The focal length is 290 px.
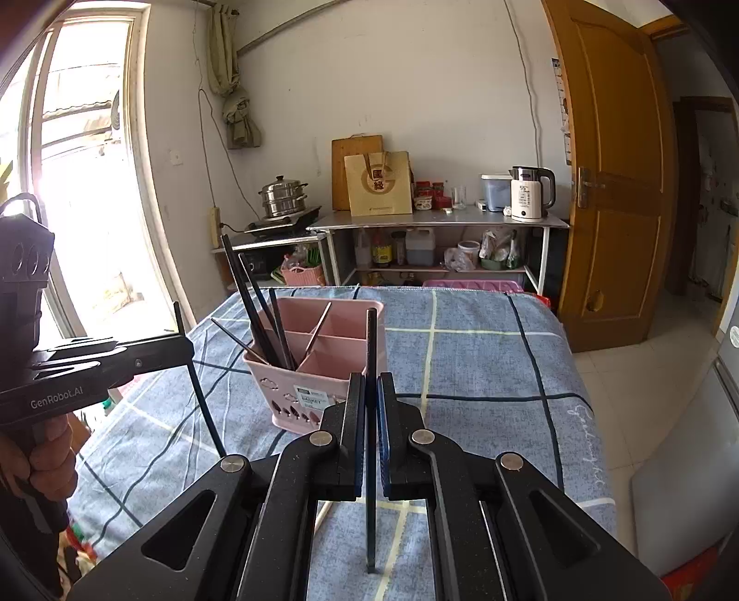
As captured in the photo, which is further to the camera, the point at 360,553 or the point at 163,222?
the point at 163,222

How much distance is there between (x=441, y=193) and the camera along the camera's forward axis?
1.430 meters

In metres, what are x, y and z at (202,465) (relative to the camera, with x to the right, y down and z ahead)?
(-0.209, 0.196, 0.277)

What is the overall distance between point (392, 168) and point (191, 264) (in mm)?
1164

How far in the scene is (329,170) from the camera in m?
1.561

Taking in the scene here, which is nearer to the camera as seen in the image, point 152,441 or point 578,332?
point 152,441

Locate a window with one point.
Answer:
(83, 185)

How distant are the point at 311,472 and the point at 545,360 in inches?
16.08

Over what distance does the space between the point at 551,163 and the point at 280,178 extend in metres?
1.530

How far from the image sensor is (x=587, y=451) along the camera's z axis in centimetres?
21.7

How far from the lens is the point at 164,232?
1133mm

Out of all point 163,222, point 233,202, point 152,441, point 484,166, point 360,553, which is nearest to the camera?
point 360,553

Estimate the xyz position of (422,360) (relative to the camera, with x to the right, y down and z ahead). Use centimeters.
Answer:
(8.2, 7.4, 41.2)

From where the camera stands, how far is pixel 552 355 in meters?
0.368

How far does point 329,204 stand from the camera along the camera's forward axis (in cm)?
165.5

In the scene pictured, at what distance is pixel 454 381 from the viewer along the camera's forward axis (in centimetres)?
36.7

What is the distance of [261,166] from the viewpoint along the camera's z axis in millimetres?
1617

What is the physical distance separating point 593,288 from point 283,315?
1.437 m
